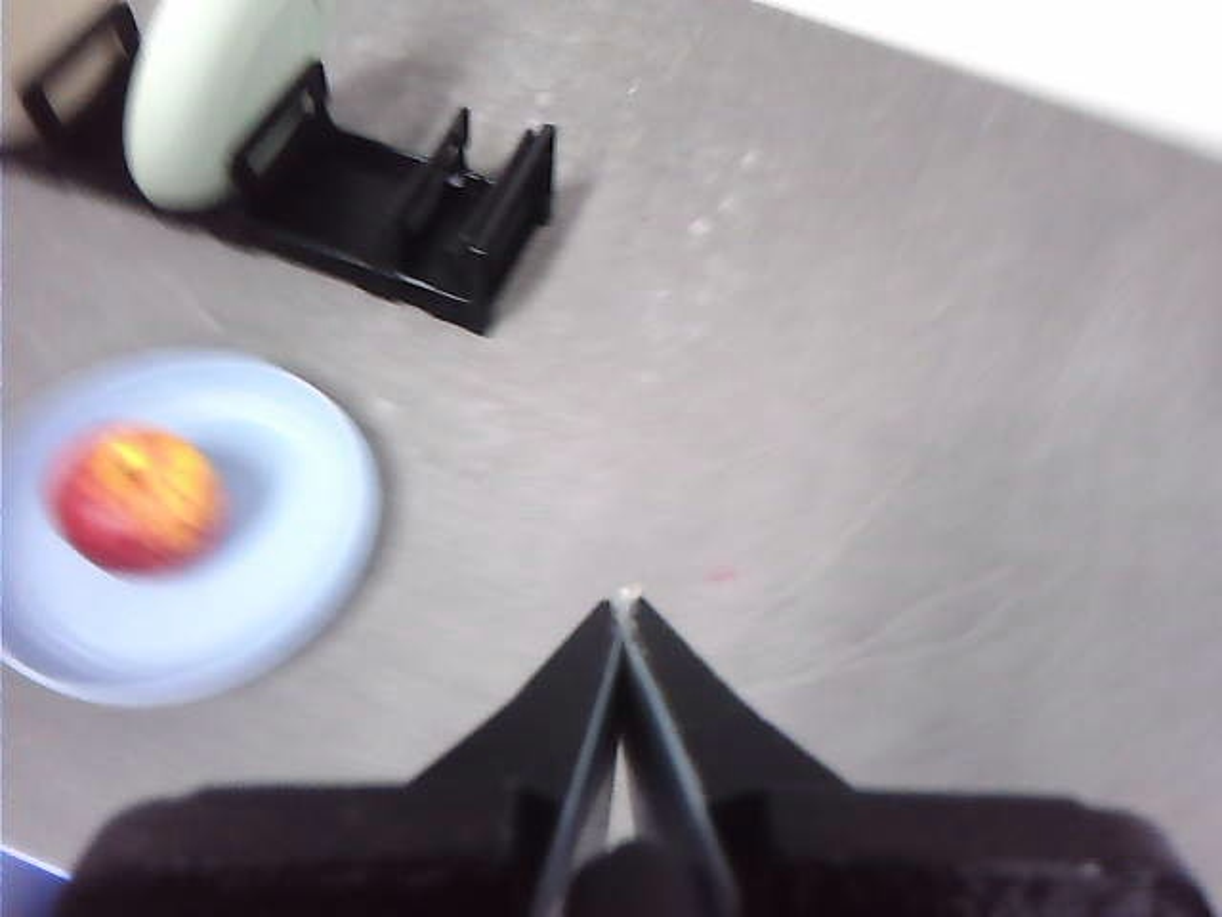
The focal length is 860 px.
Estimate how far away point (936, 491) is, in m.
0.55
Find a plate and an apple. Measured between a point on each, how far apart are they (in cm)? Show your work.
Plate: pixel (270, 554), depth ~ 47.4 cm
Apple: pixel (134, 497), depth ~ 40.2 cm
Gap in the image plane ~ 4.8 cm
Depth gap = 47.4 - 40.2 = 7.2 cm
Distance = sqrt(gap in the image plane**2 + depth gap**2) = sqrt(4.8**2 + 7.2**2) = 8.7 cm
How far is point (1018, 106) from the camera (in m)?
0.74
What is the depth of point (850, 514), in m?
0.53
